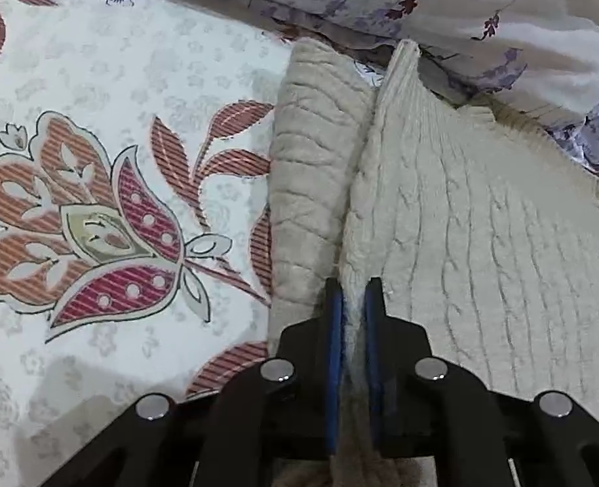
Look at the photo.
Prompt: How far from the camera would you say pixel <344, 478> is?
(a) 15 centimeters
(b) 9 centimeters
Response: b

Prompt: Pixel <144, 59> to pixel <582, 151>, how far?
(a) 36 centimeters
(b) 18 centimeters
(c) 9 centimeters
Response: a

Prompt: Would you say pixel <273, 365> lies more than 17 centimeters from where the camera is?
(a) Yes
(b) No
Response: b

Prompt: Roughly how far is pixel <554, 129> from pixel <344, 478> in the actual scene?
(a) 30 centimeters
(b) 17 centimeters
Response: a

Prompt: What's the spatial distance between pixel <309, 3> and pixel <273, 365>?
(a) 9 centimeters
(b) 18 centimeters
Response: b

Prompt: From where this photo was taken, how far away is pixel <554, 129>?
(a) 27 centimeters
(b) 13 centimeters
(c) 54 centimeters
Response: a

